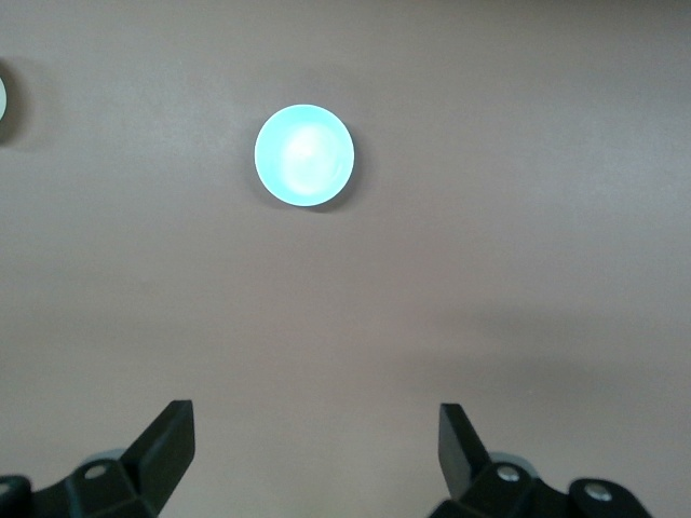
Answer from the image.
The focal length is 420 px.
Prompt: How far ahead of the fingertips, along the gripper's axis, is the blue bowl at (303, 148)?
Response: 394 mm.

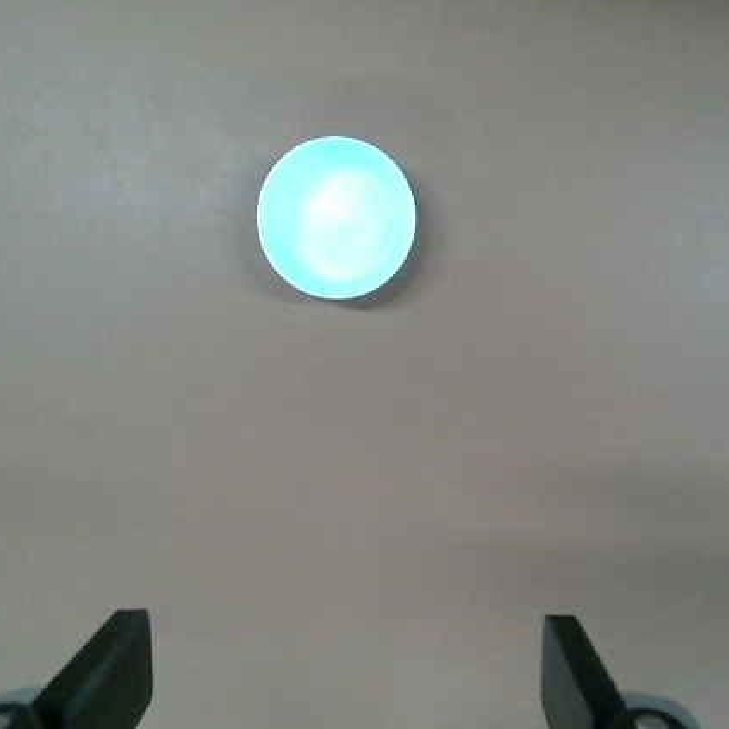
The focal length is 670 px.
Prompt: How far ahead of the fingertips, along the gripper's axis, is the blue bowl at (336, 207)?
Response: 393 mm.

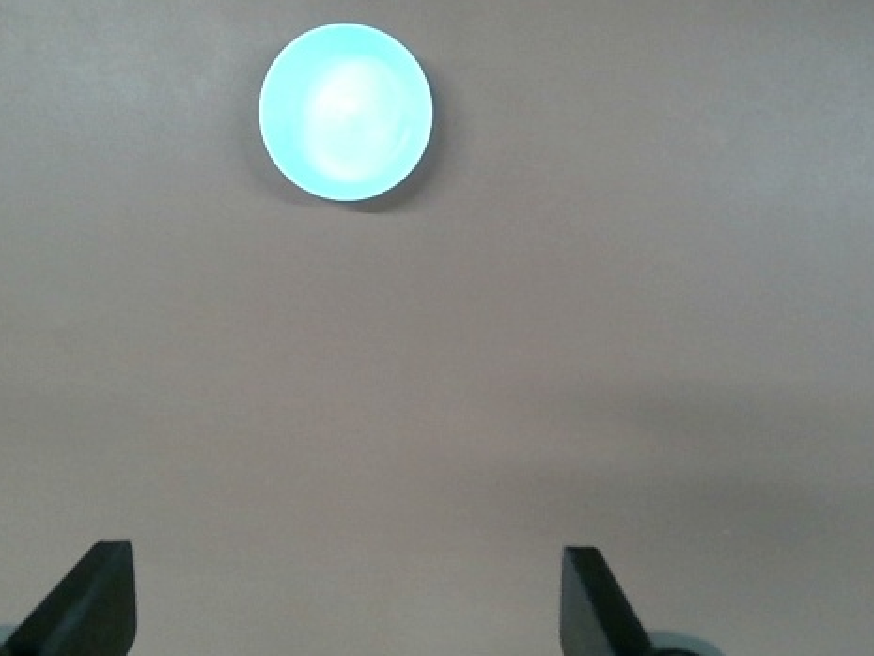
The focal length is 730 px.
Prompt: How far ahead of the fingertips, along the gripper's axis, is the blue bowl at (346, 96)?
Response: 393 mm.

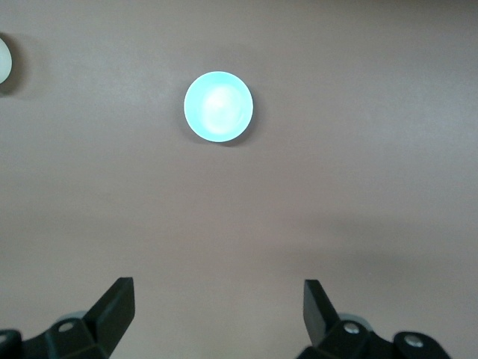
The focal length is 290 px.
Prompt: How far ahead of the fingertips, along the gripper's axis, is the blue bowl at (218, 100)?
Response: 393 mm.

